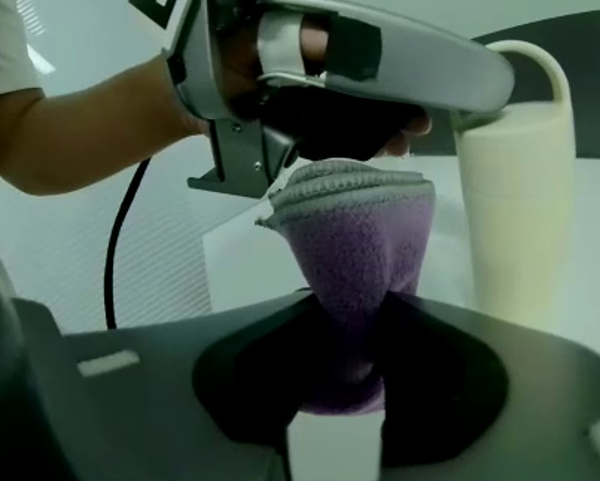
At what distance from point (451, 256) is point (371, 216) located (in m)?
0.269

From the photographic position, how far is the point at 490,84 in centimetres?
4.9

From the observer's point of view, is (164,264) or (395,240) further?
(164,264)

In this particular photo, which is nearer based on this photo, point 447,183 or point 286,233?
point 286,233

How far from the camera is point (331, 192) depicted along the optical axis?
86 mm

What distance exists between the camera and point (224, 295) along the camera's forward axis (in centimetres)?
46.4

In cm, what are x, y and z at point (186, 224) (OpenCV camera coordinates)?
(-39.2, -4.4, 78.1)

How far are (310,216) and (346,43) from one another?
0.066m

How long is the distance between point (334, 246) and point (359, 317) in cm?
3.5

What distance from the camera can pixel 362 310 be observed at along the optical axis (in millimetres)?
96

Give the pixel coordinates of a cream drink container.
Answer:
(518,201)

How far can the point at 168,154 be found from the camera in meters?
0.707

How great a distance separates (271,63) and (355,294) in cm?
10.0

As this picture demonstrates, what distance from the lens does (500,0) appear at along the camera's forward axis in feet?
0.599

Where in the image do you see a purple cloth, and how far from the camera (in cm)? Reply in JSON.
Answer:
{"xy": [355, 227], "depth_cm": 8.4}

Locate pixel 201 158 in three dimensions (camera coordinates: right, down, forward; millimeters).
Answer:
(-350, -265, 746)

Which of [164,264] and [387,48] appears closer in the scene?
[387,48]

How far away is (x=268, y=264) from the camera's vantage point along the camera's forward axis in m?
0.477

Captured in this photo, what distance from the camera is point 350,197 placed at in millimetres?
82
